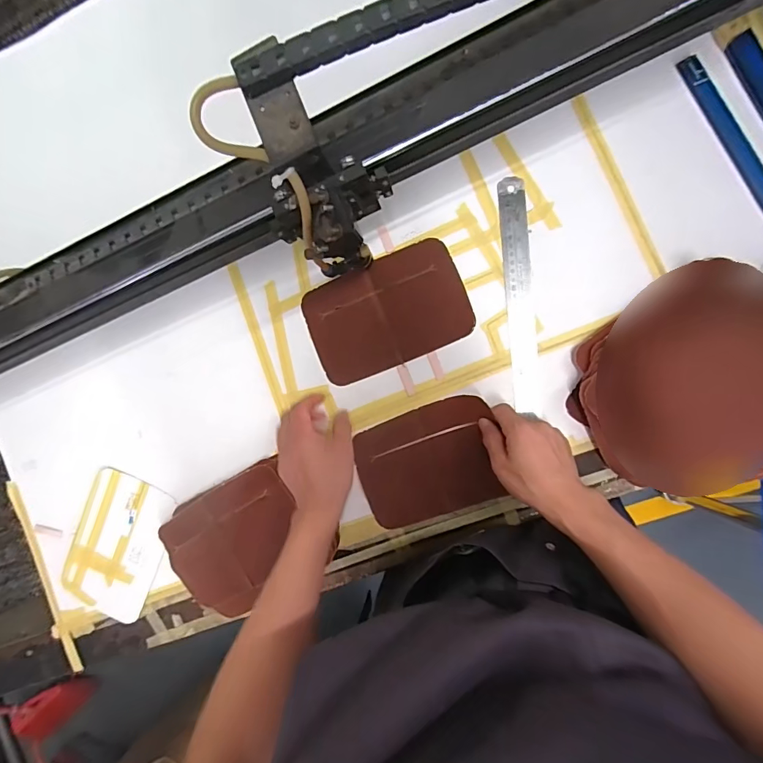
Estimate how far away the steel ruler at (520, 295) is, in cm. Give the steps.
Edges: (509, 177), (527, 414)
Real size ≈ 28.6 cm
Size in pixels = √((527 - 509)² + (414 - 177)²) = 238 px
Focal length ≈ 430 px
Depth = focal length · real size / size in pixels = 430 · 28.6 / 238 = 51.7 cm
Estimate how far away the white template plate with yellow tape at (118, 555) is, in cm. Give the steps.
Edges: (142, 480), (94, 610)
Real size ≈ 19.7 cm
Size in pixels = √((142 - 94)² + (610 - 480)²) = 139 px
Depth = focal length · real size / size in pixels = 430 · 19.7 / 139 = 60.9 cm
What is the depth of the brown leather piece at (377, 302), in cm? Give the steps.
Edges: (312, 342), (463, 281)
Real size ≈ 20.6 cm
Size in pixels = √((463 - 312)² + (342 - 281)²) = 163 px
Depth = focal length · real size / size in pixels = 430 · 20.6 / 163 = 54.3 cm
